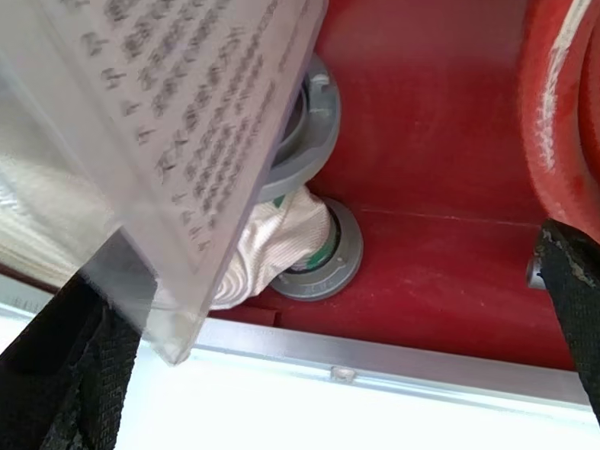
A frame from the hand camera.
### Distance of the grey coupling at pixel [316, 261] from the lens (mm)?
453

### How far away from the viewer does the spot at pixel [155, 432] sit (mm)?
445

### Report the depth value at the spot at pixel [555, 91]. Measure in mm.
148

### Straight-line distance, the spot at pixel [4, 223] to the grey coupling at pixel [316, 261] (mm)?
246

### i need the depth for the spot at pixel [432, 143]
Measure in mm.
387

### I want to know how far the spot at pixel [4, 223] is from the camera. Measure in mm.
317

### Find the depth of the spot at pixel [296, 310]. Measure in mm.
491

